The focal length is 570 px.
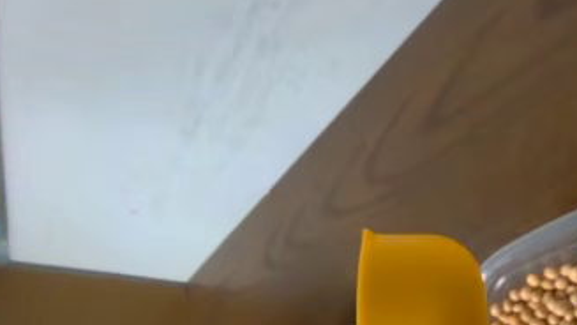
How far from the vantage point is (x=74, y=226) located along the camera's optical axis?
1002 millimetres

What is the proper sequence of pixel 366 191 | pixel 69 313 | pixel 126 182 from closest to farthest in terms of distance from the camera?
pixel 366 191 < pixel 126 182 < pixel 69 313

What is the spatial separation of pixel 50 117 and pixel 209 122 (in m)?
0.186

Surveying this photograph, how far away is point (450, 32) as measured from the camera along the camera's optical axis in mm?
483

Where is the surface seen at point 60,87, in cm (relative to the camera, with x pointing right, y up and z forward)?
(-24.3, 7.9, 65.3)

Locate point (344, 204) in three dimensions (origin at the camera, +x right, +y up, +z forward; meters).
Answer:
(0.061, -0.044, 0.600)

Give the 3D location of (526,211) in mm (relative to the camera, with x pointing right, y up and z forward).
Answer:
(151, -30, 350)

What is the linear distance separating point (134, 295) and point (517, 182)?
1015mm

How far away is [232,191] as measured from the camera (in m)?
0.857

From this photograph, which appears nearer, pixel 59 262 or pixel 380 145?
pixel 380 145

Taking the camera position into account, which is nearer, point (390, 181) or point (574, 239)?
point (574, 239)

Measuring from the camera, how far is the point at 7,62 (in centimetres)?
62.3

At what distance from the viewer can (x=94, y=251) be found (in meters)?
1.106

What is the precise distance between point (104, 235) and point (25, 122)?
36.6 centimetres

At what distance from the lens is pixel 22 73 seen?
0.636 metres

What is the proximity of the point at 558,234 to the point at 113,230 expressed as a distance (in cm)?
88.7

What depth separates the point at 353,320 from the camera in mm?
527

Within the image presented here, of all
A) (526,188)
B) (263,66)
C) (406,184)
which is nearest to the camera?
(526,188)

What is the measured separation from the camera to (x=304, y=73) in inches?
23.99

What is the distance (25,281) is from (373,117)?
0.880m

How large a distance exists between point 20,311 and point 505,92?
41.34 inches

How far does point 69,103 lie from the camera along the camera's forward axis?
68.0 cm
